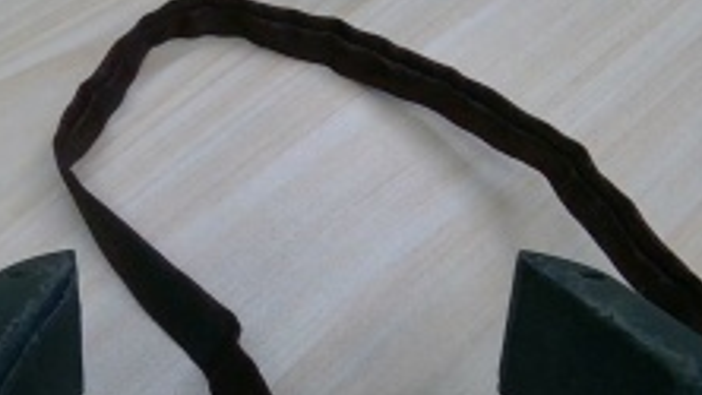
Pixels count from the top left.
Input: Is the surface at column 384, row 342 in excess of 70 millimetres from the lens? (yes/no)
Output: Yes.
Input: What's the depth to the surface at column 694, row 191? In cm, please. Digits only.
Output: 19.1
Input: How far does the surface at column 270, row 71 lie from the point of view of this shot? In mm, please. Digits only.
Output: 199
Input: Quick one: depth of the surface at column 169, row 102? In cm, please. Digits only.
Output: 18.8
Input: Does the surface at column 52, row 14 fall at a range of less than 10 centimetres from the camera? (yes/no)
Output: No.
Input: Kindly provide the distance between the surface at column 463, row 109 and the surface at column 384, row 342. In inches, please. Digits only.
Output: 2.7
